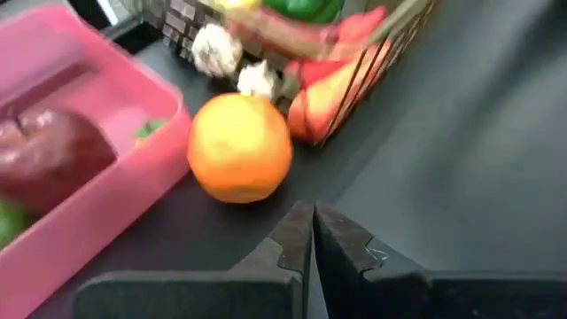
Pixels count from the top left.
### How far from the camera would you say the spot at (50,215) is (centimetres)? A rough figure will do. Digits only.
15

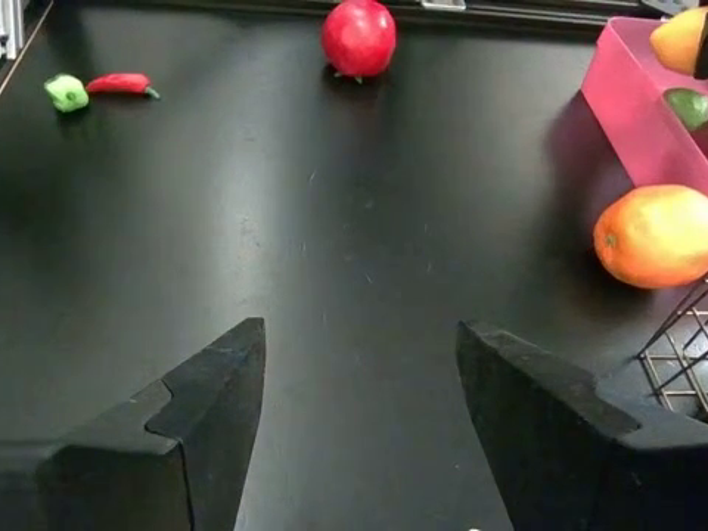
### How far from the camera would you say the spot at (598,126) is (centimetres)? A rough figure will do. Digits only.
47

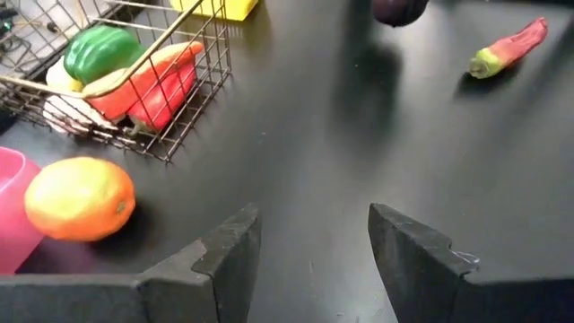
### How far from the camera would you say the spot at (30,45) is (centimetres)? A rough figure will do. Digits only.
44

